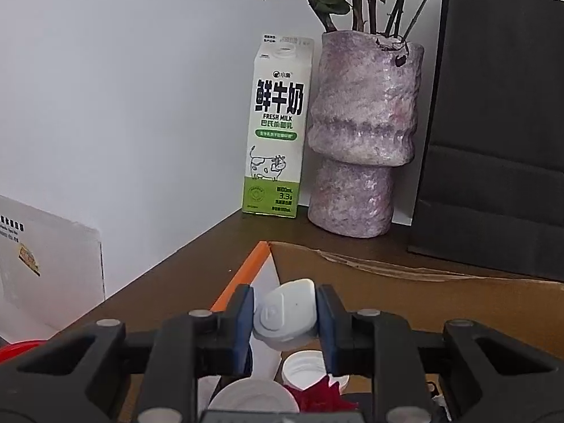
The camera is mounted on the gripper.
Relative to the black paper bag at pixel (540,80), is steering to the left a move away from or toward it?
Away from.
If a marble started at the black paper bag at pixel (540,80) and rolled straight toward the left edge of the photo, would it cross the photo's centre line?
Yes.
